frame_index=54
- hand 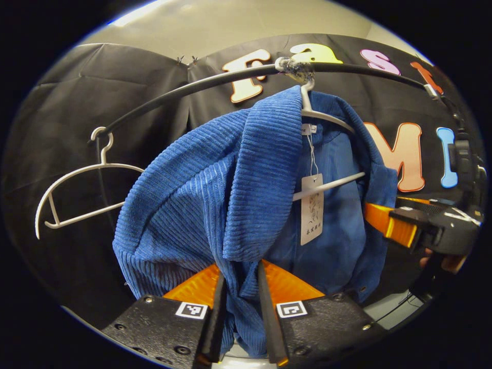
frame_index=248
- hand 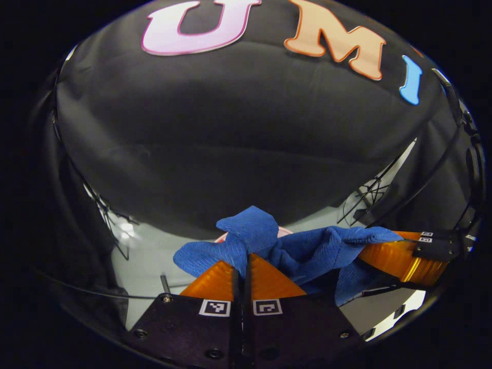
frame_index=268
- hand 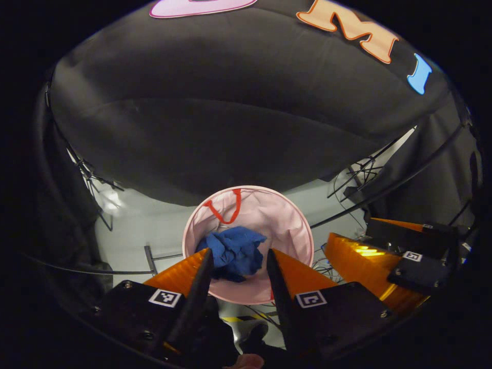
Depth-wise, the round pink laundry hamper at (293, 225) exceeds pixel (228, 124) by 79 millimetres.
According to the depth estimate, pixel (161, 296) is 62 millimetres from the camera.
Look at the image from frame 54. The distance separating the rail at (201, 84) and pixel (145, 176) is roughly 151 millimetres.
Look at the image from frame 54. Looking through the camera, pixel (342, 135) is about 164 millimetres away.
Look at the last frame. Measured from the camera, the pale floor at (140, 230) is 795 millimetres away.
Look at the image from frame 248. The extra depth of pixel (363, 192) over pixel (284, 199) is 428 millimetres.
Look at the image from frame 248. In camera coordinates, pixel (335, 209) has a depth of 1166 millimetres.
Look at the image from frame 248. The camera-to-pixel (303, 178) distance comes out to 583 millimetres.
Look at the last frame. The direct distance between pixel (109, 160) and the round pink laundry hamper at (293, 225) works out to 739 millimetres.
